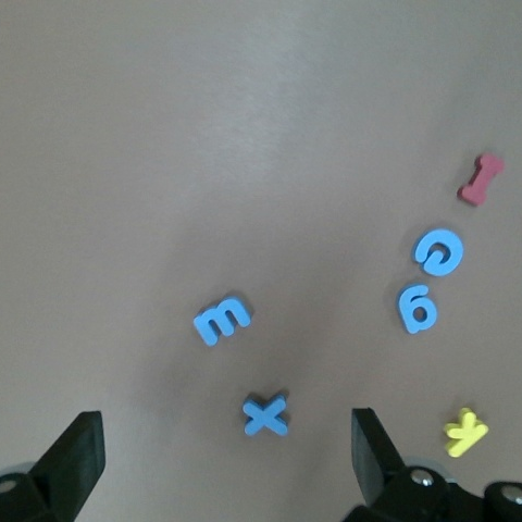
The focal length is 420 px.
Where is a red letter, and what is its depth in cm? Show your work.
Position in the image: (481, 179)
Edge pixels: (467, 202), (495, 154)
Size in pixels = √((495 − 467)² + (202 − 154)²) = 56 px
Physical size ≈ 3.6 cm
Distance = focal length × physical size ÷ size in pixels = 420 × 3.6 ÷ 56 = 27.0 cm
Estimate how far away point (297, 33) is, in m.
0.272
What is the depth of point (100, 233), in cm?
29.5
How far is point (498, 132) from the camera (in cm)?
28.1
